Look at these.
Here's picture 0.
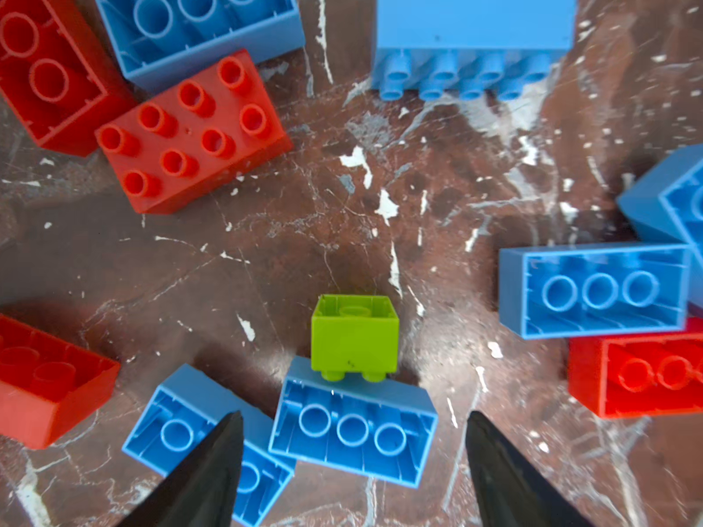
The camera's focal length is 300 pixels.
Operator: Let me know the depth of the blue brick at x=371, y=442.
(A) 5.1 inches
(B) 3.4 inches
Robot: A
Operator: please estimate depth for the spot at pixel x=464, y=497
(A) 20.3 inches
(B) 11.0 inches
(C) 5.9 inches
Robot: C
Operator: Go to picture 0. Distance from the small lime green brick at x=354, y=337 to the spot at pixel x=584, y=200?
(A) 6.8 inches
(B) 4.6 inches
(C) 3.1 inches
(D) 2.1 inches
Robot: B
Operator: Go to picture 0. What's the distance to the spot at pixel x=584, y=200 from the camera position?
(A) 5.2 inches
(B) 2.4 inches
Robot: A
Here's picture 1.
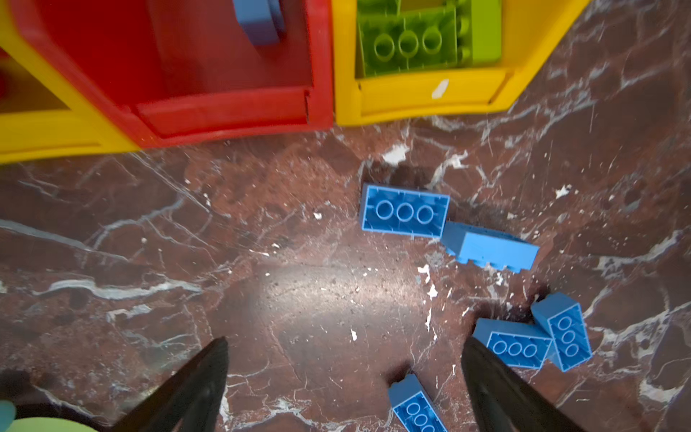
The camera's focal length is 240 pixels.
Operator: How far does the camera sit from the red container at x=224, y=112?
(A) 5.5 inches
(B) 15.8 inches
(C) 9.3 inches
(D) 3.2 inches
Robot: A
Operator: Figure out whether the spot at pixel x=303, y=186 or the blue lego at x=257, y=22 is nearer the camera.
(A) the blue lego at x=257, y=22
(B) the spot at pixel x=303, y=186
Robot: A
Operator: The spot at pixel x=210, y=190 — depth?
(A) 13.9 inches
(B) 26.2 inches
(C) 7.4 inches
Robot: C
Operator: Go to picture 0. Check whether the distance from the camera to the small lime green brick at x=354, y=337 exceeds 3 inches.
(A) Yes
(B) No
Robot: A
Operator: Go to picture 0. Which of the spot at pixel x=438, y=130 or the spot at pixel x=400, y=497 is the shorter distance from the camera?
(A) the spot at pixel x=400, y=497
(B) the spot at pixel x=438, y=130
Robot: B
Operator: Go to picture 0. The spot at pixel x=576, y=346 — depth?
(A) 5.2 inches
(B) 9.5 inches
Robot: A
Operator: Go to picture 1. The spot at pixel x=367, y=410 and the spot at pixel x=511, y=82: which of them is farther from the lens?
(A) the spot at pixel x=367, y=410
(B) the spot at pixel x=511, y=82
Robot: A
